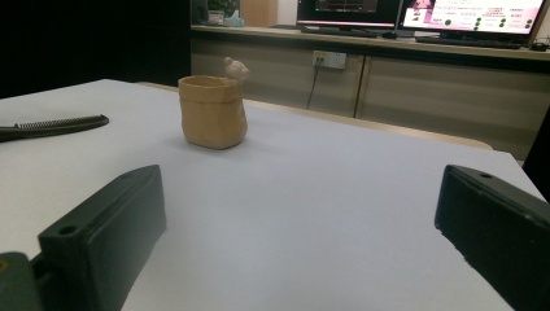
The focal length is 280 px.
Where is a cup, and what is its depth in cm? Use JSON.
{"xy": [214, 126], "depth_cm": 33.8}
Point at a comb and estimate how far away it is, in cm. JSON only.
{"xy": [44, 128], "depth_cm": 36.6}
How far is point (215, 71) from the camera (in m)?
1.751
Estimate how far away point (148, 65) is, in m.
1.193
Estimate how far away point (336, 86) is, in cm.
150.1
